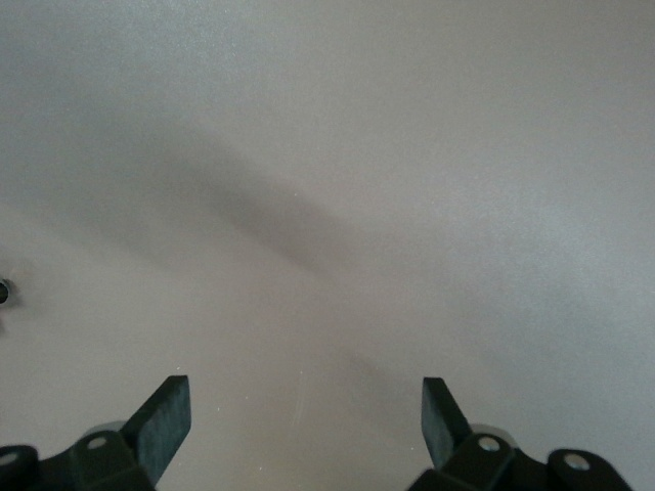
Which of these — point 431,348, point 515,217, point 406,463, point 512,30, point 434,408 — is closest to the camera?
point 434,408

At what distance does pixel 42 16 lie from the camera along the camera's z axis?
0.226 m

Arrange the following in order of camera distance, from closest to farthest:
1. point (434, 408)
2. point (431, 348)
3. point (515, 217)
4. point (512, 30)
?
point (434, 408) < point (512, 30) < point (515, 217) < point (431, 348)

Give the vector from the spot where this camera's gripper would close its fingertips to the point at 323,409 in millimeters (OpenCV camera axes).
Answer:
(5, 53, 122)

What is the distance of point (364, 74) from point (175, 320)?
201 millimetres

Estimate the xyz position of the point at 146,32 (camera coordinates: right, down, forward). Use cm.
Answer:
(-10.6, -12.6, 22.7)

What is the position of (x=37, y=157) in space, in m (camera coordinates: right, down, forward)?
(-0.184, -0.058, 0.247)

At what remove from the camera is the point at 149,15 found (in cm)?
22.4

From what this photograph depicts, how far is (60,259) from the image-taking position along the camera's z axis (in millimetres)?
263

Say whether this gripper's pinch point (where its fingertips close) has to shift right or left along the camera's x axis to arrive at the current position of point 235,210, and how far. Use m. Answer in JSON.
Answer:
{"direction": "left", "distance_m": 0.050}

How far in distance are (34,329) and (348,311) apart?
0.221m

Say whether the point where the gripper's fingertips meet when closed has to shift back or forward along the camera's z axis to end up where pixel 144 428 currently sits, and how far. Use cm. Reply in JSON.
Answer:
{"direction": "back", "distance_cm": 4.8}

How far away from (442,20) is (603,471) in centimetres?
22.0

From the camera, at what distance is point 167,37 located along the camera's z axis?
227 mm

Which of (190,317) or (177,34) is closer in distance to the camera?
(177,34)

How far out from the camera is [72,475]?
0.096 m

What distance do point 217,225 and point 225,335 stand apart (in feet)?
0.252

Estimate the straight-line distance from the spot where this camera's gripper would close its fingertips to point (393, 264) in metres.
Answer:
0.118

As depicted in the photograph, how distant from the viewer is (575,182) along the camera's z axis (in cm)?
23.9

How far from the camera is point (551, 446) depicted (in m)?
0.287

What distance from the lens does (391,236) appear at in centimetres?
25.2

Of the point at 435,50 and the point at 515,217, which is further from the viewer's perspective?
the point at 515,217

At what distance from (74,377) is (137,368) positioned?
49mm

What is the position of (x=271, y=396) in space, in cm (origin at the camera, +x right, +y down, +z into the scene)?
(-4.2, 10.5, 28.4)

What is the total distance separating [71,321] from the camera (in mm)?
274

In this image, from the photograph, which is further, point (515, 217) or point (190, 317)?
point (190, 317)

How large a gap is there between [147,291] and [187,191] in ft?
0.245
